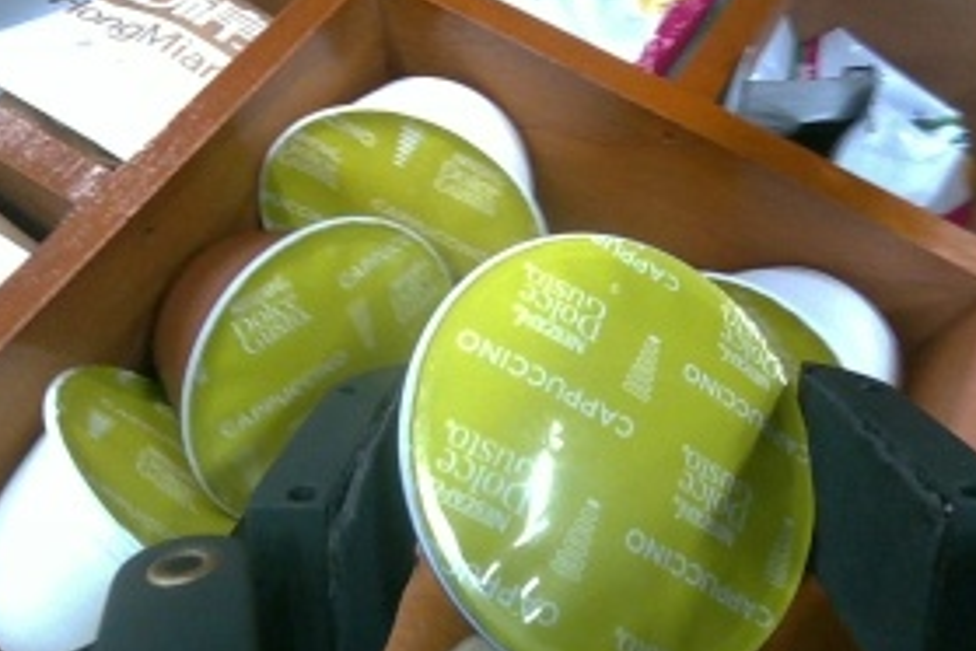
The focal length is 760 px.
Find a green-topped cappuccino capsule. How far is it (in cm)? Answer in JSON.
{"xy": [606, 467], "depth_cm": 7.9}
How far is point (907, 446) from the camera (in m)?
0.071
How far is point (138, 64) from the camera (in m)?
0.134
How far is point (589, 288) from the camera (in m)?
0.085
